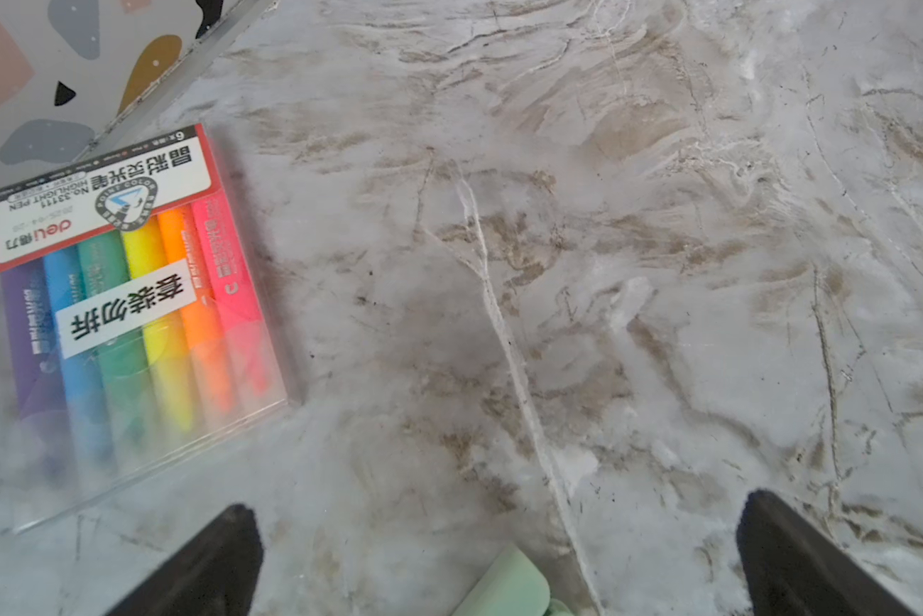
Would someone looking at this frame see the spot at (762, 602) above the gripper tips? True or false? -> False
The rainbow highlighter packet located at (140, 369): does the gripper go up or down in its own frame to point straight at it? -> down
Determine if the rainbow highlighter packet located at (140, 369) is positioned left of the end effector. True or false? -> True
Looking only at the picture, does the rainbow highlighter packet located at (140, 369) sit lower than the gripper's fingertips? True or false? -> False
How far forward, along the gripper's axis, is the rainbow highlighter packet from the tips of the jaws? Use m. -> 0.086
